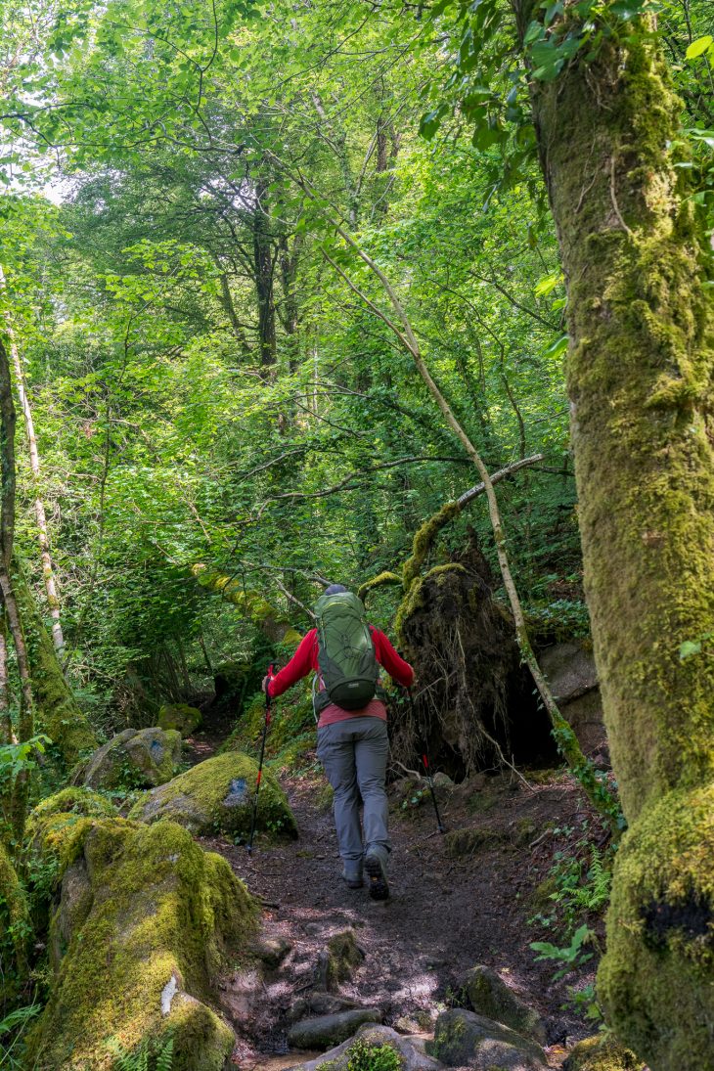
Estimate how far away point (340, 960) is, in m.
3.879
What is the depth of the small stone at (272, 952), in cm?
415.4
